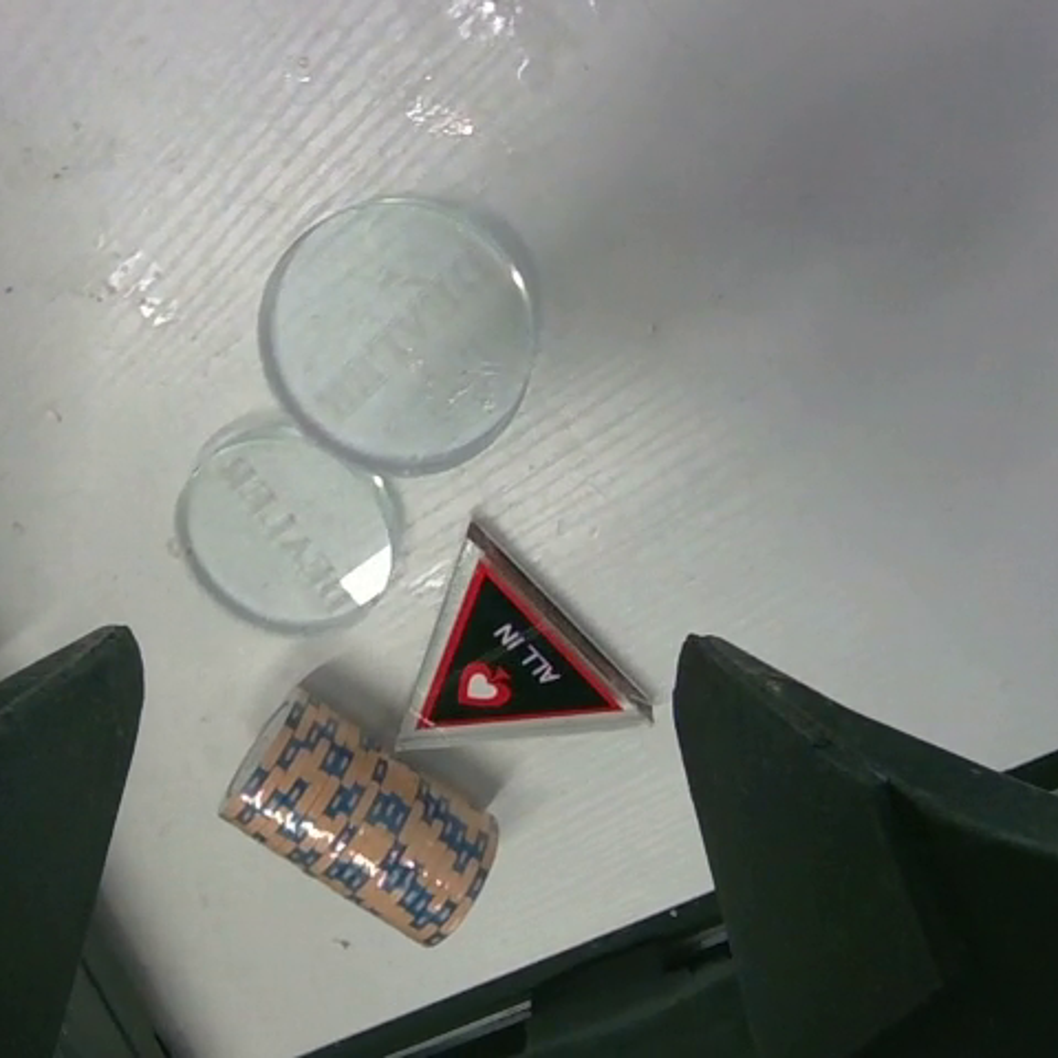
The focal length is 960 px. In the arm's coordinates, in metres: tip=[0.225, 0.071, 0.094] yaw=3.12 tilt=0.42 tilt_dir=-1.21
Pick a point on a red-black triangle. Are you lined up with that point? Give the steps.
Red-black triangle: at (512, 677)
Spot straight below the gripper: (473, 431)
Gap right in the picture ≈ 0.012 m
Gap up in the picture ≈ -0.065 m
Picture right, in the arm's axes = (cos(yaw), sin(yaw)) = (cos(3.12), sin(3.12)) = (-1.000, 0.022)
Picture up, in the arm's axes = (-sin(yaw), cos(yaw)) = (-0.022, -1.000)
Move = gap right × picture right + gap up × picture up = 0.012 × (-1.000, 0.022) + (-0.065) × (-0.022, -1.000) = (-0.011, 0.065) m
Goal = tip + move = (0.225, 0.071) + (-0.011, 0.065) = (0.214, 0.136) m
Length of the move = √((-0.011)² + 0.065²) = 0.066 m
Lined up (within 0.02 m)? 0.066 ≥ 0.02, so no
